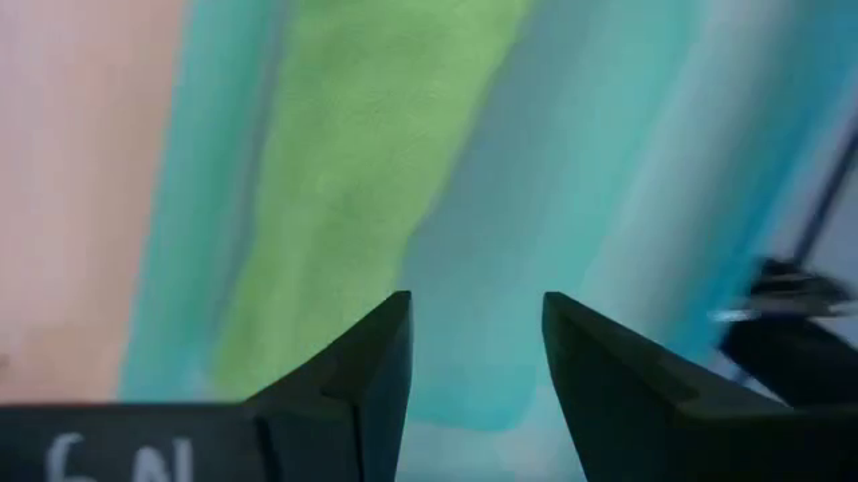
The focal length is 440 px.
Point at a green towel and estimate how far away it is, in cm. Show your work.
Pixel: (392, 62)
Endpoints: (267, 145), (420, 219)
Size in the image = sqrt((420 - 267)^2 + (219 - 145)^2) = 170 px
Physical size: about 6.7 cm
Depth = focal length * physical size / size in the image = 440 * 6.7 / 170 = 17.3 cm
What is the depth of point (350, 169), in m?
0.174
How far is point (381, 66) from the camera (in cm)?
16.3
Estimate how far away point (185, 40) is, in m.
0.152
